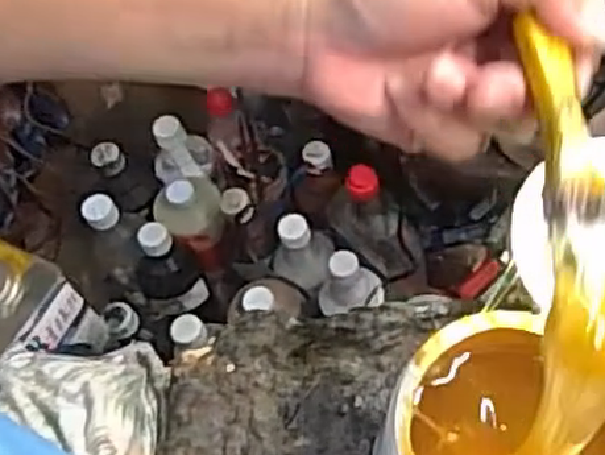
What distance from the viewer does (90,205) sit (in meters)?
0.957

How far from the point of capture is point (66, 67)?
37.4 cm

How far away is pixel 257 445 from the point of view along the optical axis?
1.485 ft

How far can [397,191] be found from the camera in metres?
0.881

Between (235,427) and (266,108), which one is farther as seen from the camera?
(266,108)

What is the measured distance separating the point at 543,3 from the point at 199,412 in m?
0.271

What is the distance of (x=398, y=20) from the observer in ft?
1.037

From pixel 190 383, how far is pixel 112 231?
0.535m

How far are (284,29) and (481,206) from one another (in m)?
0.701

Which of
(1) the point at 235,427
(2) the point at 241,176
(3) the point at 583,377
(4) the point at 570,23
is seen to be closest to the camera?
(3) the point at 583,377

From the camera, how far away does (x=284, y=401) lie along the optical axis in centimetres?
46.3

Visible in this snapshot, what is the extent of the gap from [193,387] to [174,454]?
0.034 meters

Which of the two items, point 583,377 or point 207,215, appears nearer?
point 583,377

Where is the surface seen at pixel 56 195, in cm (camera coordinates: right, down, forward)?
(-30.8, -4.2, 118.8)

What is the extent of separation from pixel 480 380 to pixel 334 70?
0.553 feet

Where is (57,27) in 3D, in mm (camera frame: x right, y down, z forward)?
(-95, -79, 361)

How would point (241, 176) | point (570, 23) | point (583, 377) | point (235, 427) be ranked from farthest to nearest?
1. point (241, 176)
2. point (235, 427)
3. point (570, 23)
4. point (583, 377)

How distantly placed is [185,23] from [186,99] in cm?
90.0

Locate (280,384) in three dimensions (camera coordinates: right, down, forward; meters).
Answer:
(-0.010, 0.079, 0.467)

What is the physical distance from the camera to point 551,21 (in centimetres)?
29.8

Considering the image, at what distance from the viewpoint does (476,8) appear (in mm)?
307

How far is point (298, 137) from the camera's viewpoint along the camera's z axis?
3.305 feet

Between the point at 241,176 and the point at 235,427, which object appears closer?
the point at 235,427
